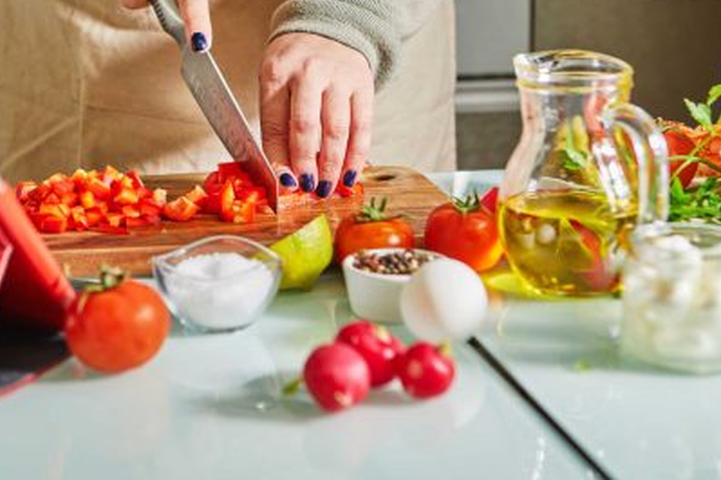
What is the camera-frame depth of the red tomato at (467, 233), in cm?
128.3
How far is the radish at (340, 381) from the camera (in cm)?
96.8
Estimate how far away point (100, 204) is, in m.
1.500
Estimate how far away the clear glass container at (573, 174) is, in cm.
120.4
